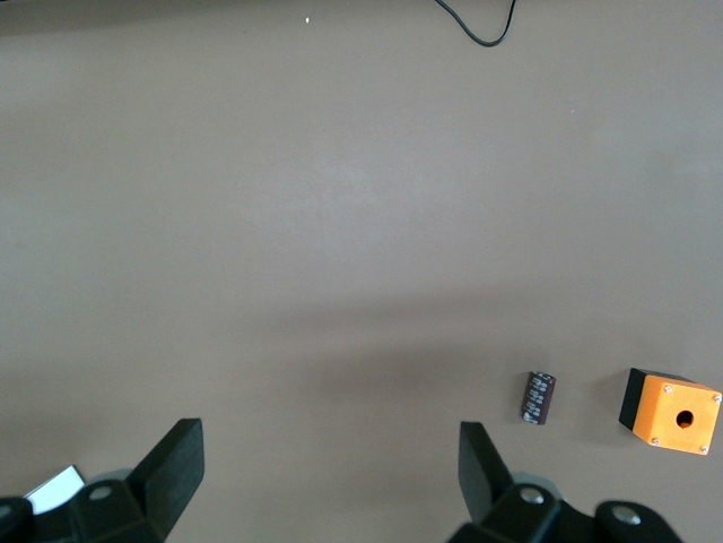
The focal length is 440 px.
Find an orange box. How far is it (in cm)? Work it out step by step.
Position in the image: (671, 410)
Endpoints: (661, 447), (678, 377)
Apparent size = √((678 - 661)² + (447 - 377)²) = 72 px
Physical size ≈ 8.8 cm
Distance = focal length × physical size / apparent size = 440 × 8.8 / 72 = 53.8 cm
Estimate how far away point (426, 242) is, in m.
0.563
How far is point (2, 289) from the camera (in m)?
0.572
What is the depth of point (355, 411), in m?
0.580
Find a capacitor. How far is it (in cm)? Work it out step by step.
Position in the image: (540, 398)
Endpoints: (531, 423), (543, 373)
Apparent size = √((543 - 531)² + (423 - 373)²) = 51 px
Physical size ≈ 6.7 cm
Distance = focal length × physical size / apparent size = 440 × 6.7 / 51 = 57.8 cm
